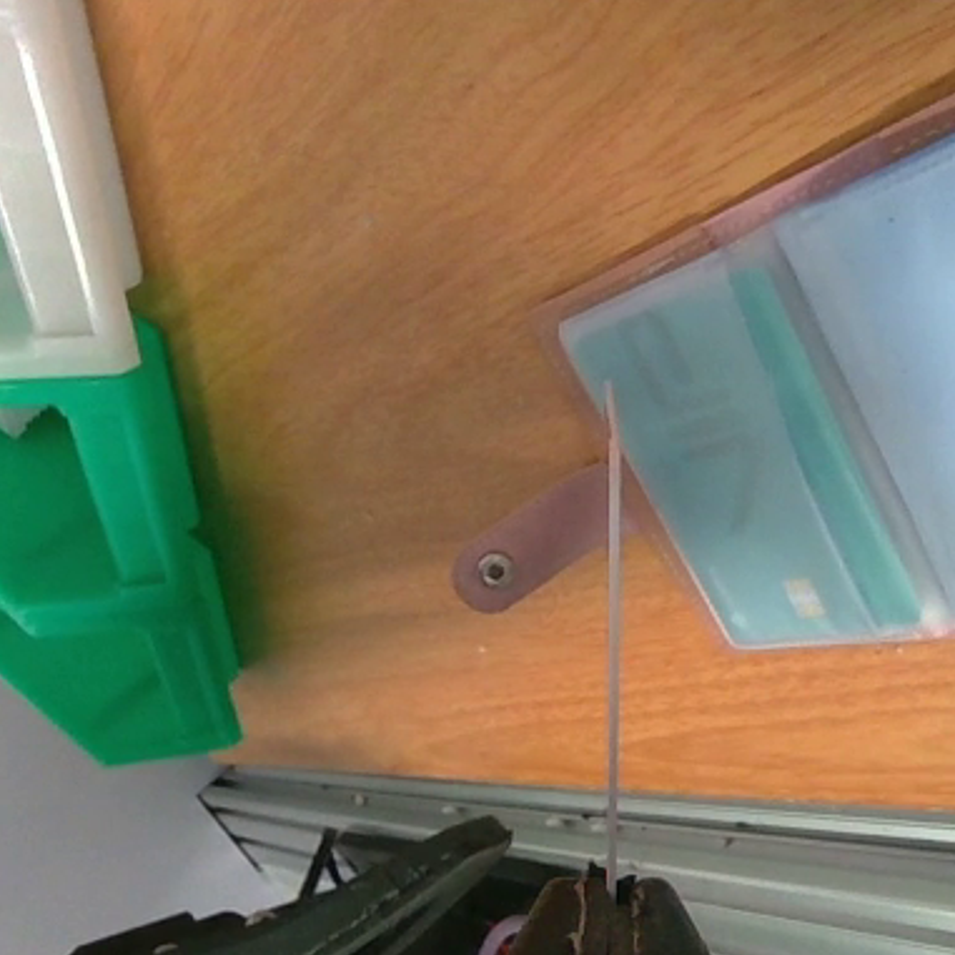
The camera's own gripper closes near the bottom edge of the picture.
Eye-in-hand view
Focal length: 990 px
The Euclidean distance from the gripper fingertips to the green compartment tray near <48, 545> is 39 cm.
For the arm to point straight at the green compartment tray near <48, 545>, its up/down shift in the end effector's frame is 9 cm down.
